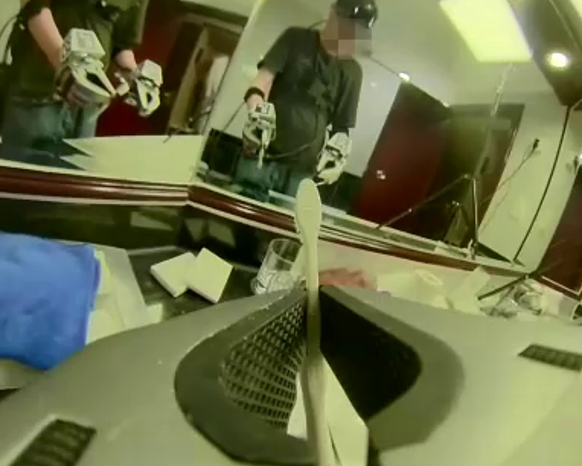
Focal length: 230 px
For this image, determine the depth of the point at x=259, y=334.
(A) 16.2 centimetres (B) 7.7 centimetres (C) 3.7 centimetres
B
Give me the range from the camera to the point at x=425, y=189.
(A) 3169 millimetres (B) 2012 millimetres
B
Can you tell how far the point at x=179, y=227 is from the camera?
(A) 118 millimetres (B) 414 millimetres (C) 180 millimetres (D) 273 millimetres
B
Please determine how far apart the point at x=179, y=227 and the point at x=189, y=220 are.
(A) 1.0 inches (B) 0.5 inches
A
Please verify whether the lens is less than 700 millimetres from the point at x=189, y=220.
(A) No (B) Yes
B
